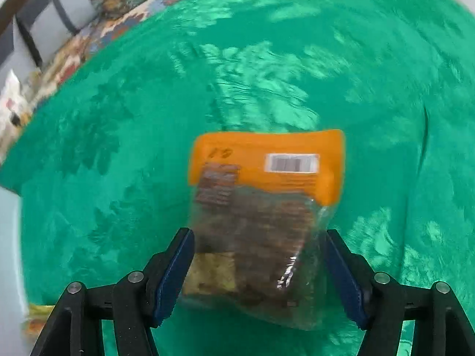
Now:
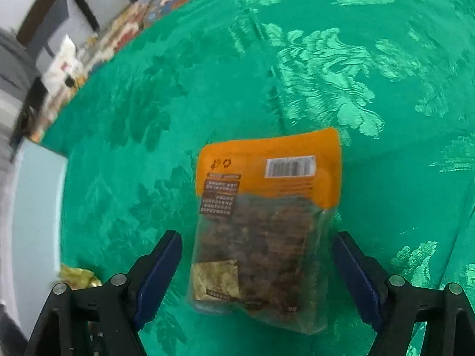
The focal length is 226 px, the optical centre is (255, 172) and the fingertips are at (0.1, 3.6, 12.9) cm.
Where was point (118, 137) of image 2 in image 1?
[69, 166]
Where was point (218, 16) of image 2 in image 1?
[157, 42]
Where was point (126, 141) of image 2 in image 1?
[77, 168]
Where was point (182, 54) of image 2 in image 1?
[125, 80]
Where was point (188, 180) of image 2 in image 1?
[141, 197]
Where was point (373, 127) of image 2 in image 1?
[308, 121]
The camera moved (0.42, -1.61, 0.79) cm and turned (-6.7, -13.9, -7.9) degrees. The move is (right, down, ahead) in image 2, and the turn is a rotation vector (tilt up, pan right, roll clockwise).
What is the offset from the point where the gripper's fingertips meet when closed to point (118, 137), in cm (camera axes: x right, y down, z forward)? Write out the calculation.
Same point in image 1: (69, 166)
Lens distortion: too large to triangulate
Depth ≈ 22.6 cm
Right of the camera ≈ -16.0 cm
Down from the camera ≈ -4.1 cm
Offset = (right, down, depth) - fingertips = (-16.0, -4.1, 22.6) - (0.1, 3.6, 12.9) = (-16.1, -7.7, 9.7) cm
Between the fingers? no
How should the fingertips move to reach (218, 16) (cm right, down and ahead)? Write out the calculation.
Same point in image 1: (157, 42)
Lens distortion: too large to triangulate
Depth ≈ 22.1 cm
Right of the camera ≈ -4.5 cm
Down from the camera ≈ -18.7 cm
Offset = (right, down, depth) - fingertips = (-4.5, -18.7, 22.1) - (0.1, 3.6, 12.9) = (-4.6, -22.3, 9.2) cm
Between the fingers? no
